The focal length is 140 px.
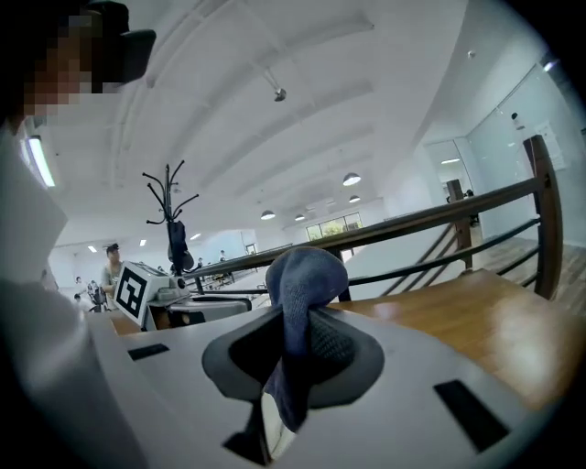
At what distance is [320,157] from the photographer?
15.081 ft

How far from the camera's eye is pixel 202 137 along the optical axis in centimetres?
270.2

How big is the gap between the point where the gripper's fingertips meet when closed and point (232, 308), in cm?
9.5

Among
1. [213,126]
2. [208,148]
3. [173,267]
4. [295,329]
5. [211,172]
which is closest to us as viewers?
[295,329]

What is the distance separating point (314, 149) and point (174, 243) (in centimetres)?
484.1

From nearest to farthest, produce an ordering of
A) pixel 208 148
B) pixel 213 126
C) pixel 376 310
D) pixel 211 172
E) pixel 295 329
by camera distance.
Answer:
pixel 295 329, pixel 376 310, pixel 213 126, pixel 208 148, pixel 211 172

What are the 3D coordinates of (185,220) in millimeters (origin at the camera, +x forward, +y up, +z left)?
(5572, 769, 5155)

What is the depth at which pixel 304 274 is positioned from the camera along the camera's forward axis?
0.335 ft

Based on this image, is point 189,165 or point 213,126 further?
point 189,165

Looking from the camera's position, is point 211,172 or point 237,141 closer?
point 237,141

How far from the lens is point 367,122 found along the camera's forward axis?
10.682ft

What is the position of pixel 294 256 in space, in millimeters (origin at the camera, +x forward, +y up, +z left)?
(113, -17, 0)

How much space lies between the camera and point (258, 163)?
169.16 inches

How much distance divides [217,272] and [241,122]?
358.3 centimetres

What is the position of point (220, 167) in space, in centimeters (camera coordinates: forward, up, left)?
(390.1, 224.3, 239.0)

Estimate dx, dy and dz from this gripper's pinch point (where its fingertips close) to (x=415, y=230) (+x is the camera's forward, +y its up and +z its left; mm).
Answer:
(385, 80, -535)

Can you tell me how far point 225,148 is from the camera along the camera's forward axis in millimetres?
3325

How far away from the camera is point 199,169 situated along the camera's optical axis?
360.9cm

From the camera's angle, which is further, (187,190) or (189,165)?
(187,190)

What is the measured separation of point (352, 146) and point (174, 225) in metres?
5.52

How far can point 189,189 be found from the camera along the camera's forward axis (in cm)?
419.9

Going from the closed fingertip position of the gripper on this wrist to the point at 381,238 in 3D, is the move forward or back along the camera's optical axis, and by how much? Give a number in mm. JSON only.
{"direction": "forward", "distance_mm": 446}

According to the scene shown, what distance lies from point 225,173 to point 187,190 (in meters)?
1.65

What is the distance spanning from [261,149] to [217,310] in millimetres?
4627

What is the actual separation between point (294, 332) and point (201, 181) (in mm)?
5585

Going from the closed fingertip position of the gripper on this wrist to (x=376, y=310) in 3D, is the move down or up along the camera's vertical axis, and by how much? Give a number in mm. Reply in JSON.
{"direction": "down", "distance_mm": 220}

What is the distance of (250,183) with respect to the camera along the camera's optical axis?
5.17m
